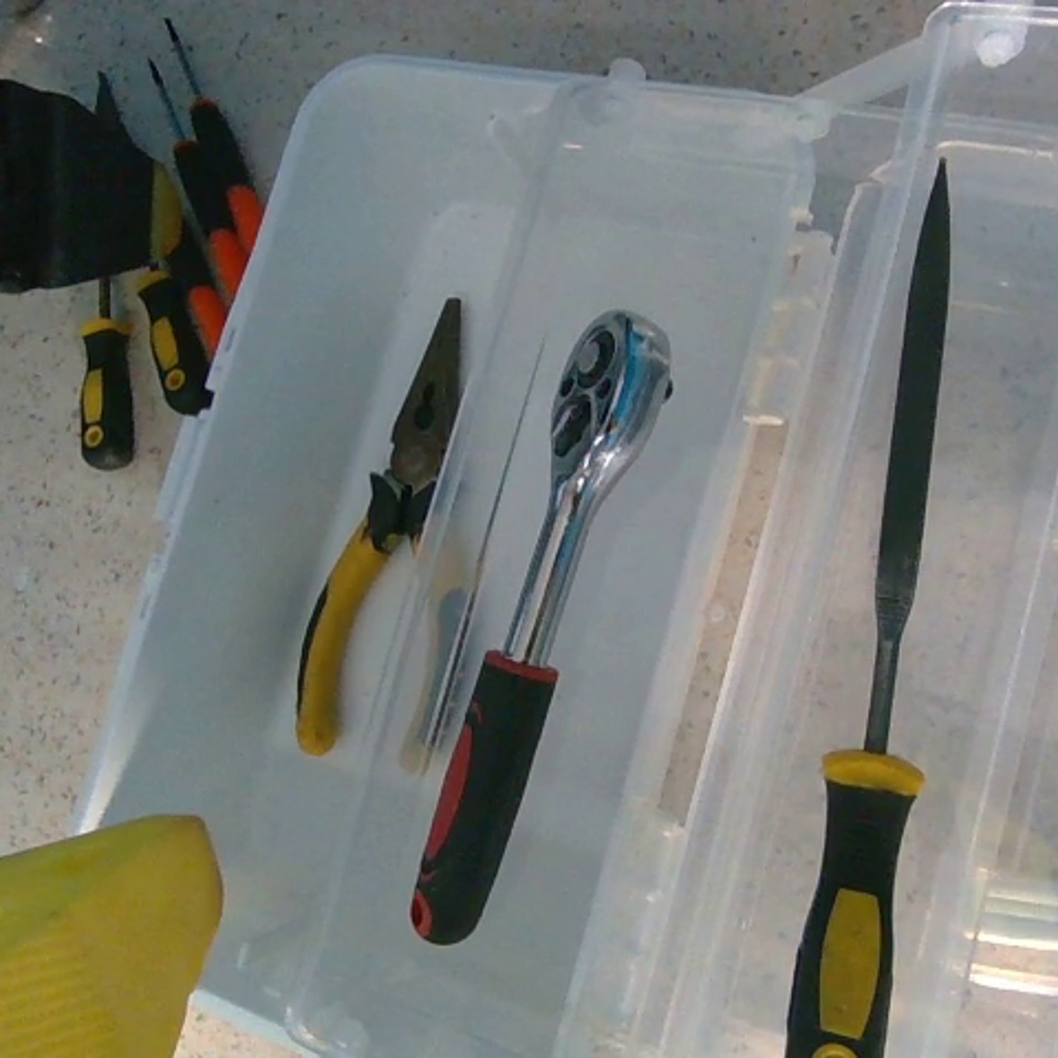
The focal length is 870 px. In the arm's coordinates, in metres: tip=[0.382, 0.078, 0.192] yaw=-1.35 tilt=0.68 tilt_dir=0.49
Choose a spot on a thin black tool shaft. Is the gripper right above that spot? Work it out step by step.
Thin black tool shaft: pixel (926, 307)
Spot straight below the gripper: (764, 756)
Gap right in the picture ≈ 0.042 m
Gap up in the picture ≈ 0.089 m
Picture right, in the arm's axes = (cos(yaw), sin(yaw)) = (cos(-1.35), sin(-1.35)) = (0.219, -0.976)
Picture up, in the arm's axes = (-sin(yaw), cos(yaw)) = (0.976, 0.219)
Move = gap right * picture right + gap up * picture up = 0.042 * (0.219, -0.976) + 0.089 * (0.976, 0.219) = (0.096, -0.022) m
Goal = tip + move = (0.382, 0.078) + (0.096, -0.022) = (0.478, 0.056) m
Distance to move = sqrt(0.096^2 + (-0.022)^2) = 0.098 m
Lined up (within 0.02 m)? 0.098 >= 0.02, so no
